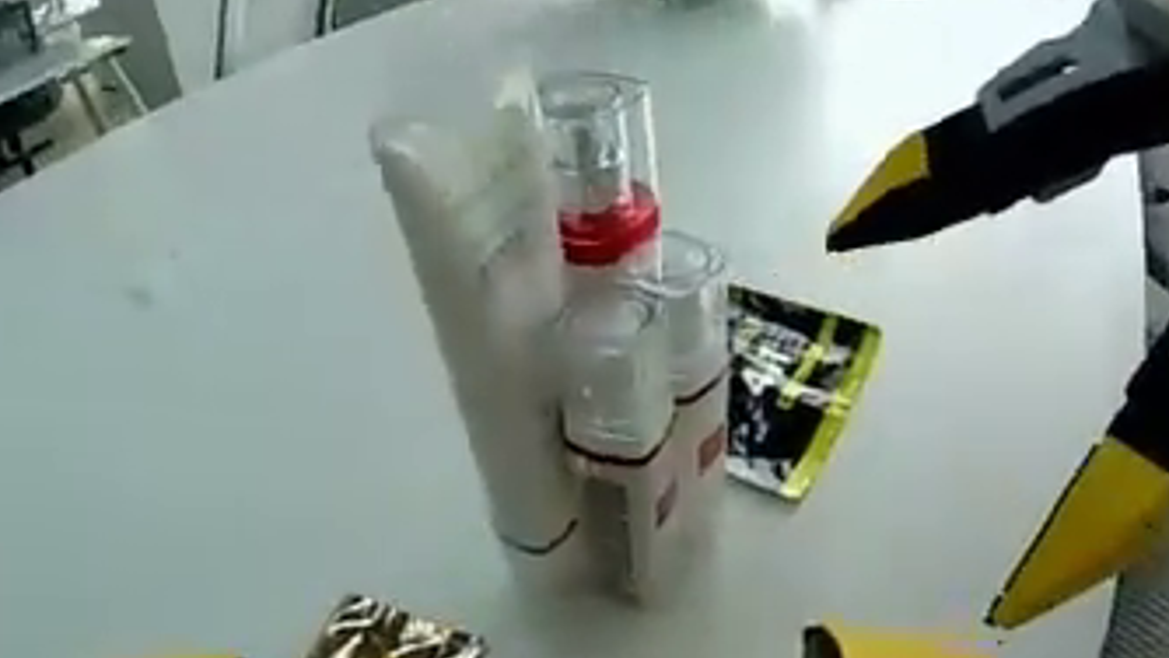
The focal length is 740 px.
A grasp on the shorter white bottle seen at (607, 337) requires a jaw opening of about 3 cm.
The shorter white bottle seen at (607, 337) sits 19 cm from the camera.
